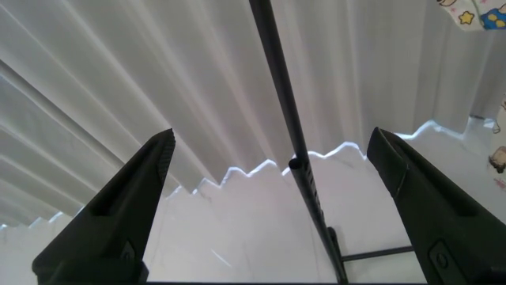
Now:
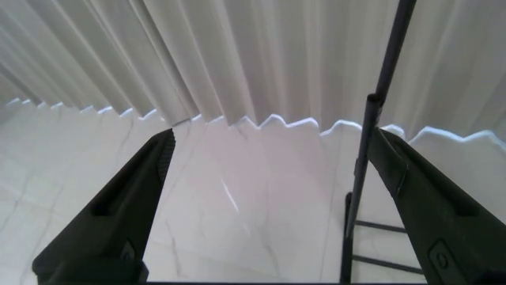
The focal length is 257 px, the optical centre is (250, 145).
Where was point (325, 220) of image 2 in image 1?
[313, 267]
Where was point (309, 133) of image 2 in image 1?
[270, 175]
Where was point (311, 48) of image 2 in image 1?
[241, 99]
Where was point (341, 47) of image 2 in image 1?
[268, 90]
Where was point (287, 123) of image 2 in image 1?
[246, 172]
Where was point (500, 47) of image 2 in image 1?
[404, 52]
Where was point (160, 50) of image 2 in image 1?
[92, 144]
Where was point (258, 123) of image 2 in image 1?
[219, 182]
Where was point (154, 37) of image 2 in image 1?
[81, 134]
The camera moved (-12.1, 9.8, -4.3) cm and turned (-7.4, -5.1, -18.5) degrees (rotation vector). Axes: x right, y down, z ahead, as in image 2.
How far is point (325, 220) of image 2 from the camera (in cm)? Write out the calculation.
Same point in image 1: (313, 267)
Lens distortion: small
Corrected for the turn = (313, 267) rotated by (7.4, 5.1, 18.5) degrees = (298, 247)
Shift in x = 298 - 325 = -27 px
Pixels from centre = 298 - 250 = 48 px
Depth = (focal length * move right - pixels from centre * move ahead) / shift = (257 * (-12.1) - 48 * (-4.3)) / (-27) = (-3109.7 - (-206.4)) / (-27) = -2903.3 / (-27) = 107.5 cm
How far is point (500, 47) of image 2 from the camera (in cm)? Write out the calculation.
Same point in image 1: (404, 52)
Lens distortion: small
Corrected for the turn = (404, 52) rotated by (7.4, 5.1, 18.5) degrees = (475, 71)
Shift in x = 475 - 500 = -25 px
Pixels from centre = 475 - 250 = 225 px
Depth = (focal length * move right - pixels from centre * move ahead) / shift = (257 * (-12.1) - 225 * (-4.3)) / (-25) = (-3109.7 - (-967.5)) / (-25) = -2142.2 / (-25) = 85.7 cm
